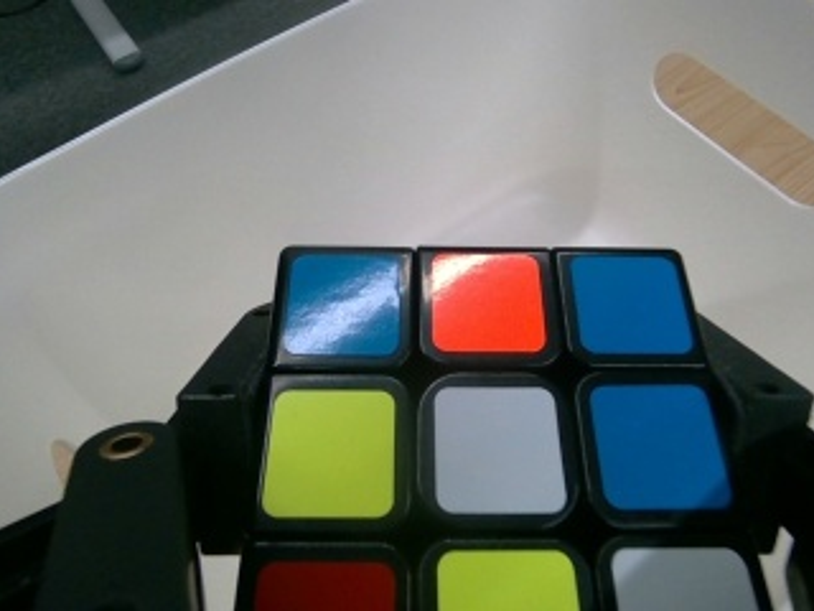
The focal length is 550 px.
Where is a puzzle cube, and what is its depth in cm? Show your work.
Location: (494, 421)
Edge pixels: (265, 428), (723, 428)
Size in pixels = 723 - 265 = 458 px
Actual size ≈ 6.0 cm
Depth = focal length × actual size / size in pixels = 550 × 6.0 / 458 = 7.2 cm
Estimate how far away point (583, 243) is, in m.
0.296
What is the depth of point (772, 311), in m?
0.236
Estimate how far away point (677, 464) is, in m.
0.070
